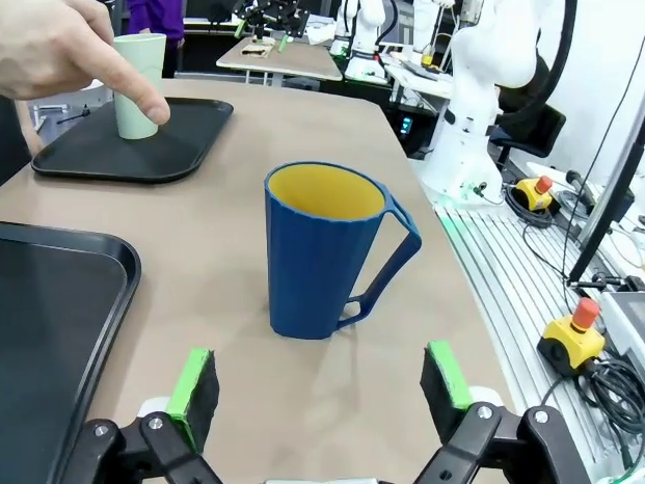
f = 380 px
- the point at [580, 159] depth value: 2298 millimeters
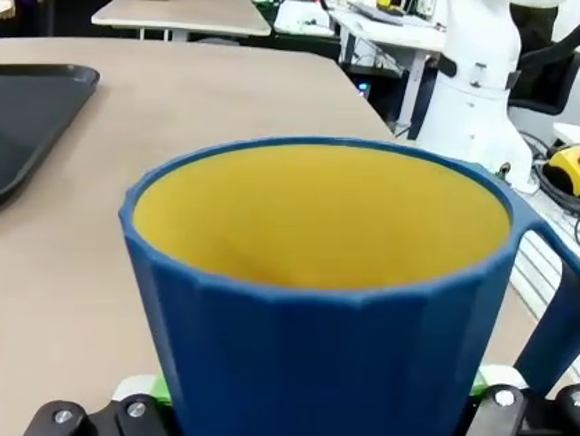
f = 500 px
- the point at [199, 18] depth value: 1608 millimeters
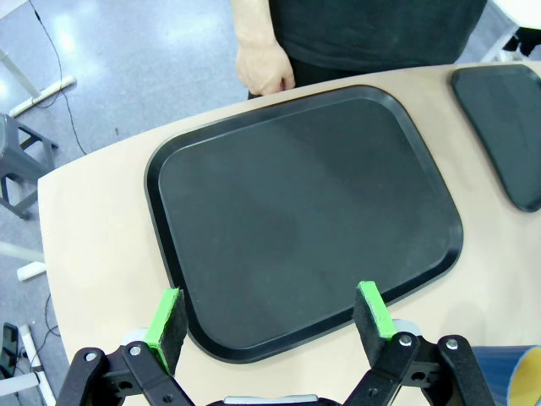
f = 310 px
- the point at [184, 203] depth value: 330 millimeters
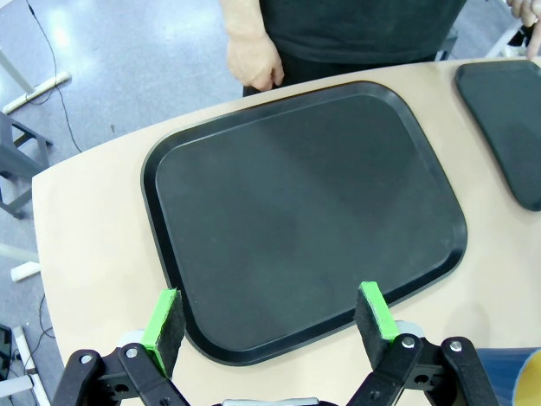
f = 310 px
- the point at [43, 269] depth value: 299 millimeters
